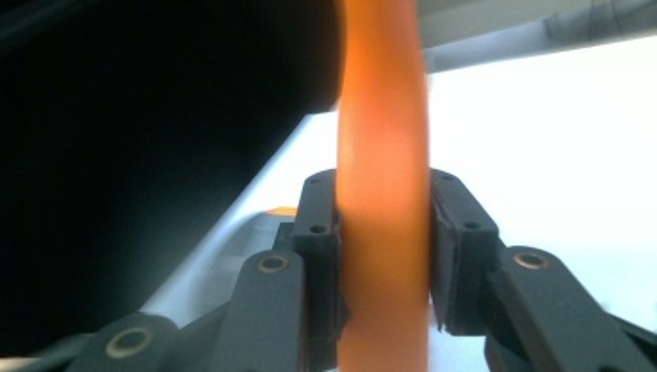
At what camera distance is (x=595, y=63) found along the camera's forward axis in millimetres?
365

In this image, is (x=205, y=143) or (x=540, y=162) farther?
(x=205, y=143)

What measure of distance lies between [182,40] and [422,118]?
123.4 centimetres

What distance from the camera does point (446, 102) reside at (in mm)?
418

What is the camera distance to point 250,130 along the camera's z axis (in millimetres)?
1168

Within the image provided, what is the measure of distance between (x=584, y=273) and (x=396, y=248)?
0.619 feet

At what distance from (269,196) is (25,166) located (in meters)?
0.605

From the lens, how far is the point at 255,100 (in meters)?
1.296

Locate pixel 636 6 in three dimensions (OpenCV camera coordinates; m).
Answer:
(0.998, -0.583, 1.194)

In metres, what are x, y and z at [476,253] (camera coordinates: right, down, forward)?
(0.029, 0.013, 0.075)

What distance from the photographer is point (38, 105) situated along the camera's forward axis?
820mm

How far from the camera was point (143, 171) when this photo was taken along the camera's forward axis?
94.1cm

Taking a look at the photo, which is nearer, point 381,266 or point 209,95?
point 381,266

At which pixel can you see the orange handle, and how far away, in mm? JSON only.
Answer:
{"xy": [380, 98], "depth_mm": 88}

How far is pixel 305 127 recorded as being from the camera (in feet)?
1.835

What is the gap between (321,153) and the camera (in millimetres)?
474

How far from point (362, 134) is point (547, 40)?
1796 millimetres

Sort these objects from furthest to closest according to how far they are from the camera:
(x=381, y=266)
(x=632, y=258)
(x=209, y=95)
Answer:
(x=209, y=95), (x=632, y=258), (x=381, y=266)
